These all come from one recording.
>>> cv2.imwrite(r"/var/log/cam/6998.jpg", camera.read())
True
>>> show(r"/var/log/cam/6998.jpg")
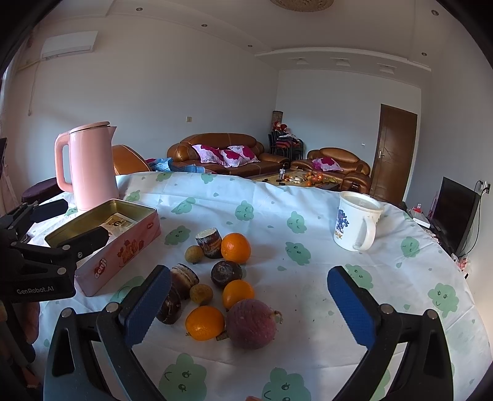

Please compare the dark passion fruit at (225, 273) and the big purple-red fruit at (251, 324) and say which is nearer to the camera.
big purple-red fruit
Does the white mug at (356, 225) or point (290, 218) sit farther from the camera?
point (290, 218)
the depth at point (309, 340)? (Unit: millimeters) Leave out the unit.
163
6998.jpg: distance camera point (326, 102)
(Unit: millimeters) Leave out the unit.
3498
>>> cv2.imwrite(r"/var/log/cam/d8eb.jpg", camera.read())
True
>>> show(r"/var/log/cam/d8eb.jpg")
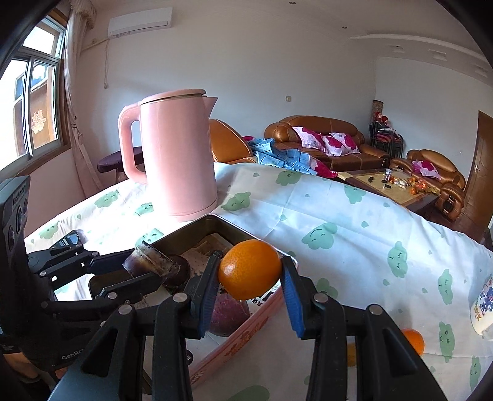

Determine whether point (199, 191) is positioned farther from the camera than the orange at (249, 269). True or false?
true
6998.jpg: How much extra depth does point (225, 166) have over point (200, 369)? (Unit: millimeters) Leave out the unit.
2349
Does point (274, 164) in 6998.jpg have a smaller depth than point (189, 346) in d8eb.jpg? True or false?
false
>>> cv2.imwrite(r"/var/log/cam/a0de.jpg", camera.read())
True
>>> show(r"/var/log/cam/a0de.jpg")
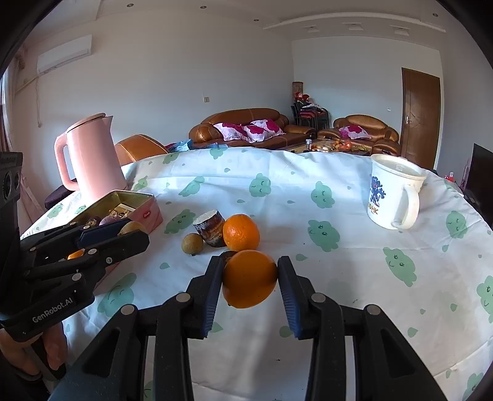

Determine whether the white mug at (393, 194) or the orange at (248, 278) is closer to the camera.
orange
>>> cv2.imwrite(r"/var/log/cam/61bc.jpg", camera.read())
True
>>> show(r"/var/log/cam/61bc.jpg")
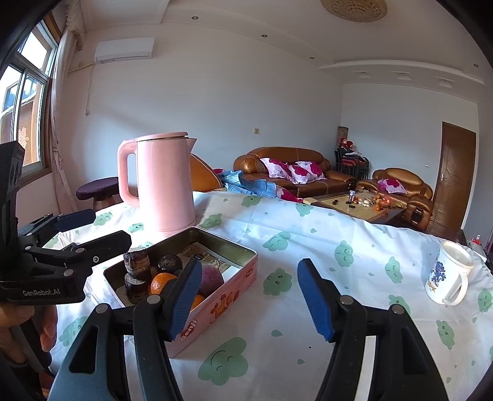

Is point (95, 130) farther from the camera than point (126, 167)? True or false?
true
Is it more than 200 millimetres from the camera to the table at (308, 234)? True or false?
true
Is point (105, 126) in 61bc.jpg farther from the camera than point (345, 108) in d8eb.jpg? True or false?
false
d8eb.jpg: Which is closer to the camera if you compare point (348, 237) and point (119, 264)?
point (119, 264)
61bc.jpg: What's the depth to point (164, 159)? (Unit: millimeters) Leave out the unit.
351
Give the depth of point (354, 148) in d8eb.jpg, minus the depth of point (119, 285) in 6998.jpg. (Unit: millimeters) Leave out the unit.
2315
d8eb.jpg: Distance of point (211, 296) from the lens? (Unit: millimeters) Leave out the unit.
88
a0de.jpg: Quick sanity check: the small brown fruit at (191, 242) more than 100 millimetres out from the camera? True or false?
true
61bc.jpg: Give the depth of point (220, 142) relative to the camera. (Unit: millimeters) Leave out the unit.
2588
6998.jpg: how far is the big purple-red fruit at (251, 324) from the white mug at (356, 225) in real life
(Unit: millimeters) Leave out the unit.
264
